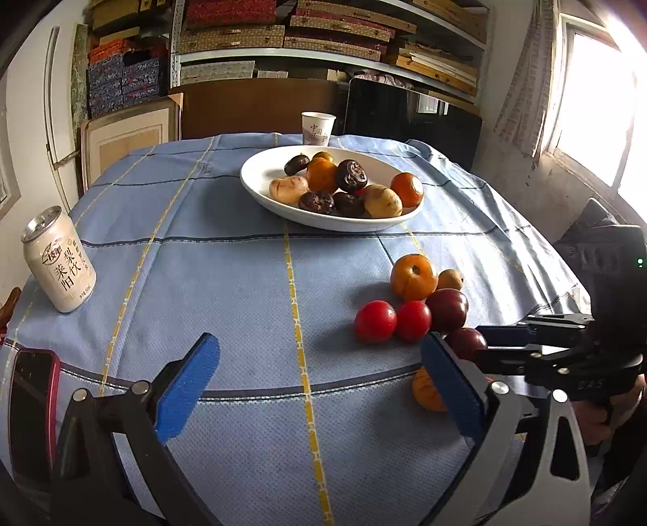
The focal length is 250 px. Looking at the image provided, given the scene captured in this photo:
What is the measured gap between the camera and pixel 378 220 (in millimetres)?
247

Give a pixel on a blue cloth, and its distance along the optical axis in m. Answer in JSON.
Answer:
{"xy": [226, 283], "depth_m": 0.210}

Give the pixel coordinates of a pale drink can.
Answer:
(58, 259)

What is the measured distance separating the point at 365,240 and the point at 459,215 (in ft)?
0.721

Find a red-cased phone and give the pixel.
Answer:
(32,404)

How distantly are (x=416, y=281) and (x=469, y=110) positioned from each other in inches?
69.77

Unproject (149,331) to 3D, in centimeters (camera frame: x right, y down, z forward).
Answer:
(-13.7, 5.2, 16.2)

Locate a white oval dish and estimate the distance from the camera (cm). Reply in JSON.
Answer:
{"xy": [259, 178], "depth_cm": 33.1}

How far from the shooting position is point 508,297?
0.795ft

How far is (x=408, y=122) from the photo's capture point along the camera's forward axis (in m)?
1.185

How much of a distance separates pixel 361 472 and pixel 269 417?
6.8 cm

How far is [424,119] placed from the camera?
1.186 m

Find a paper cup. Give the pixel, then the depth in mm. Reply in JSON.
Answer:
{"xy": [318, 128], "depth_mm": 453}

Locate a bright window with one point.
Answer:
[594, 101]

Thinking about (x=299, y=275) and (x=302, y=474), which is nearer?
(x=302, y=474)

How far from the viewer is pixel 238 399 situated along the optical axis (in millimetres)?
140

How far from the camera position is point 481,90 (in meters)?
1.141

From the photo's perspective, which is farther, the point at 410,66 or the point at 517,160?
the point at 517,160

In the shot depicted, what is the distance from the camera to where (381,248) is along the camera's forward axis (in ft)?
0.900

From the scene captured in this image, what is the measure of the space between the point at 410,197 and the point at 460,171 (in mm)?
413

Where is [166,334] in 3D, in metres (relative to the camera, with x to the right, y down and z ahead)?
(-0.120, 0.053, 0.164)

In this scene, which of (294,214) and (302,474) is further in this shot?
(294,214)

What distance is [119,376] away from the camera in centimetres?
12.7
